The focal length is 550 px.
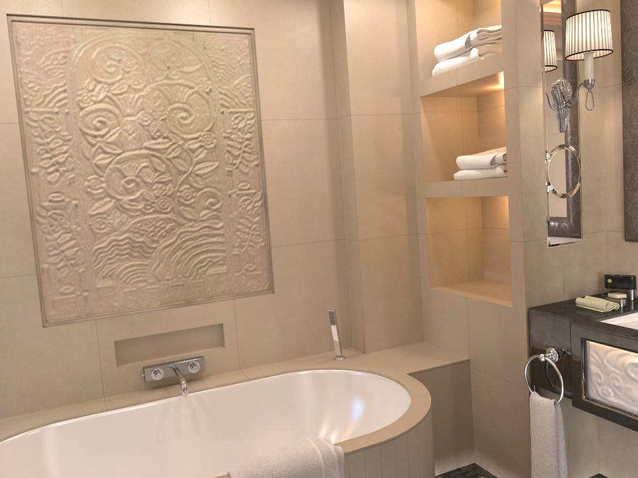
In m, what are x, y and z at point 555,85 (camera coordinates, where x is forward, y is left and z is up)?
(2.33, -1.00, 0.65)

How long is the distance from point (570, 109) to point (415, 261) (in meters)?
1.08

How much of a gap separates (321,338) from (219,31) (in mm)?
1636

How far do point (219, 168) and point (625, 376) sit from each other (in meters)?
1.93

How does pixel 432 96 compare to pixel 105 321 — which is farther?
pixel 432 96

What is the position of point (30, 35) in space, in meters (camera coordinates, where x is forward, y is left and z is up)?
(2.34, 1.22, 0.86)

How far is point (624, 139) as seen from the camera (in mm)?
2350

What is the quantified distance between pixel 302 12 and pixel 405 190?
1.06 m

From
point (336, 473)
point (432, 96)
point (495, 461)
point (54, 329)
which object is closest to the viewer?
point (336, 473)

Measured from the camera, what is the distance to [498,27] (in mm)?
2517

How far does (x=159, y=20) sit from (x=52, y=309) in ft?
4.54

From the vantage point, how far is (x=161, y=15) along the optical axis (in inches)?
99.6

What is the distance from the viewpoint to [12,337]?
2.35 meters

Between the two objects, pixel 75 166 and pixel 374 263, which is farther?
pixel 374 263

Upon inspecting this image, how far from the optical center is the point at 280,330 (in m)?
2.86

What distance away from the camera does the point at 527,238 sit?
2.32m

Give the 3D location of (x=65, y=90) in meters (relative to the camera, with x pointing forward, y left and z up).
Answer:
(2.40, 1.10, 0.65)

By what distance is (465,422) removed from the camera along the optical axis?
272 centimetres

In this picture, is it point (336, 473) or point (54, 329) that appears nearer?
point (336, 473)

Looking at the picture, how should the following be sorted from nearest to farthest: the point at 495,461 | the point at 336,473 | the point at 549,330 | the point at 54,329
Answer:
the point at 336,473 → the point at 549,330 → the point at 54,329 → the point at 495,461

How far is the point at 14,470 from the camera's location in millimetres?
2146

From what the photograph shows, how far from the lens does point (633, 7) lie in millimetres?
2253

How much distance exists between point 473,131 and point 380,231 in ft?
2.50
